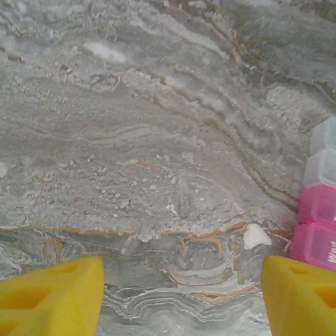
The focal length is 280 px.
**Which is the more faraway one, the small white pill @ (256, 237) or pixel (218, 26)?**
pixel (218, 26)

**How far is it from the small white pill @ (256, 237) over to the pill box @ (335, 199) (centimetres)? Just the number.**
6.3

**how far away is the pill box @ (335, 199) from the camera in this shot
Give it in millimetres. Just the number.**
190

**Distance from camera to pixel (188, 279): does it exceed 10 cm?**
Yes.

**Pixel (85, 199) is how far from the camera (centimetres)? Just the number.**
18.4

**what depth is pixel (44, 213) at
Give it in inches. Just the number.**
7.0

